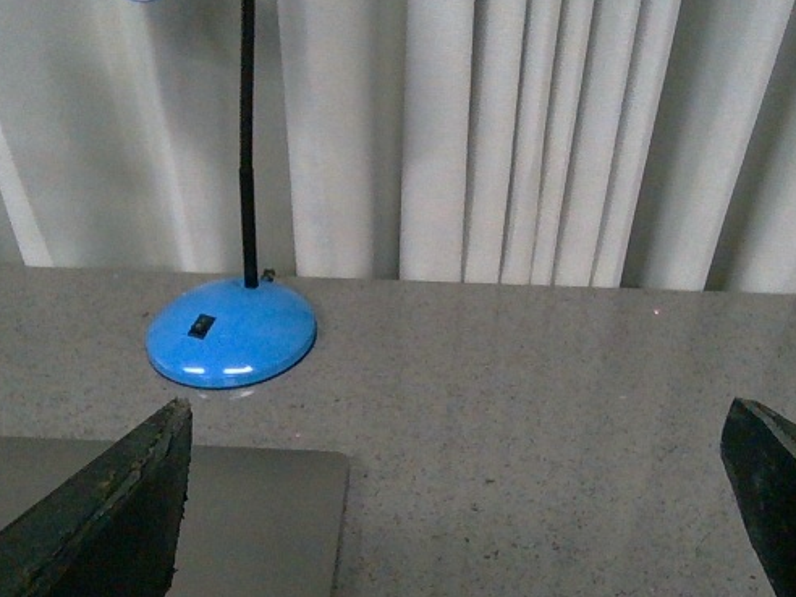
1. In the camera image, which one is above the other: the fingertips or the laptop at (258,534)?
The fingertips
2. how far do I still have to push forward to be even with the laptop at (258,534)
16.8 cm
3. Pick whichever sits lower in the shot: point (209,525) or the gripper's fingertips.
Point (209,525)
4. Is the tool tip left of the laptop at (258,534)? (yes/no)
No
